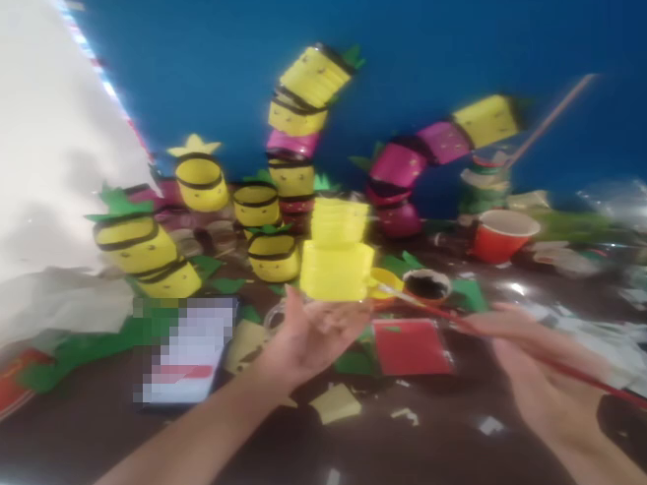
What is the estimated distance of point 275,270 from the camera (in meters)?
0.421

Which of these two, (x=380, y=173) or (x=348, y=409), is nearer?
(x=348, y=409)

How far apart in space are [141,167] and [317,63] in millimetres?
342

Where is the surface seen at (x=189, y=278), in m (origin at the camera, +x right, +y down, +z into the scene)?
(-0.176, 0.062, 0.426)

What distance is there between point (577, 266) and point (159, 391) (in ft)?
1.800

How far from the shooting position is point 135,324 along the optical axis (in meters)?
0.402

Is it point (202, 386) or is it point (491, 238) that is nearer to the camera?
point (202, 386)

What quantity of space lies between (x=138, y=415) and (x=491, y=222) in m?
0.503

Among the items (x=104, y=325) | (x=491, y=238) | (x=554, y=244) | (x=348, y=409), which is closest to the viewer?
(x=348, y=409)

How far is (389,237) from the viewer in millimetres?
519

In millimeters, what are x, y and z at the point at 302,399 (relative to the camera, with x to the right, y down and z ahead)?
(-21, 206, 339)

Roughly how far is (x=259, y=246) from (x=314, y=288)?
6.46 inches

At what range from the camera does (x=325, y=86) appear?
334 millimetres

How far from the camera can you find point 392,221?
0.479 meters

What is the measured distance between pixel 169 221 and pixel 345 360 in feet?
1.153

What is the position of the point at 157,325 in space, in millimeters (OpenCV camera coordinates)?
(-214, 140, 426)

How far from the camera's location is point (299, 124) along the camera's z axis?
1.224ft

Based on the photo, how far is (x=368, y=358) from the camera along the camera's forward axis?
1.200ft

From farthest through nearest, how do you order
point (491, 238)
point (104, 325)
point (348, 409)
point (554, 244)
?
point (554, 244)
point (491, 238)
point (104, 325)
point (348, 409)

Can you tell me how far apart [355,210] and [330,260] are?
0.129m

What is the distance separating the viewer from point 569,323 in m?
0.368

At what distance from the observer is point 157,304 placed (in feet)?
1.401
